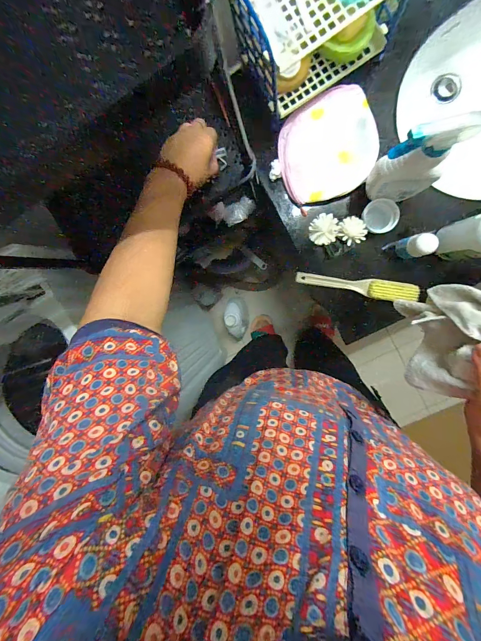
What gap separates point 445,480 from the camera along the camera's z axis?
262 millimetres

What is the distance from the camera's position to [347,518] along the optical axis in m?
0.216

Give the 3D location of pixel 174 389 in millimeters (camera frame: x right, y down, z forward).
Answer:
(-65, 67, 289)

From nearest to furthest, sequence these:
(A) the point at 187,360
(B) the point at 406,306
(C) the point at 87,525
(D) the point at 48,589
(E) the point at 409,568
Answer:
(D) the point at 48,589 → (C) the point at 87,525 → (E) the point at 409,568 → (B) the point at 406,306 → (A) the point at 187,360

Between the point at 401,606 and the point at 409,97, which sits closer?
the point at 401,606

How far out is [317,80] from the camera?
511 mm

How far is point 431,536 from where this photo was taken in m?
0.218

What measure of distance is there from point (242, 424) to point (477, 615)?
0.188 metres

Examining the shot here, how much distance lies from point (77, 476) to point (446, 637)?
234 millimetres

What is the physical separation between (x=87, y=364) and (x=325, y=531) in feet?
0.753

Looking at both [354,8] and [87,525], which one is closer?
[87,525]

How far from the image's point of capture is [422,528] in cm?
22.0

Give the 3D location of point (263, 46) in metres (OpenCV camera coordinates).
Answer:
(0.031, -0.371, 0.381)

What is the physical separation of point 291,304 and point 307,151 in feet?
2.661

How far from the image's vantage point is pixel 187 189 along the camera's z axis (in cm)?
40.1

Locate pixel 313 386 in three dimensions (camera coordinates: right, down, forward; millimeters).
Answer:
(114, 103, 465)

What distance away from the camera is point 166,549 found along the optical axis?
7.17 inches

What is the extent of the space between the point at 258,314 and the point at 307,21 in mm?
1035

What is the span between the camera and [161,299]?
36.6cm

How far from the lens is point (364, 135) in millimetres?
517

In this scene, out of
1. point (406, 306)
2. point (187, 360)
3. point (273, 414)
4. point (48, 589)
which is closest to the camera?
point (48, 589)

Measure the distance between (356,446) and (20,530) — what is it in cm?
25.1

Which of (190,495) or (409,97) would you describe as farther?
(409,97)
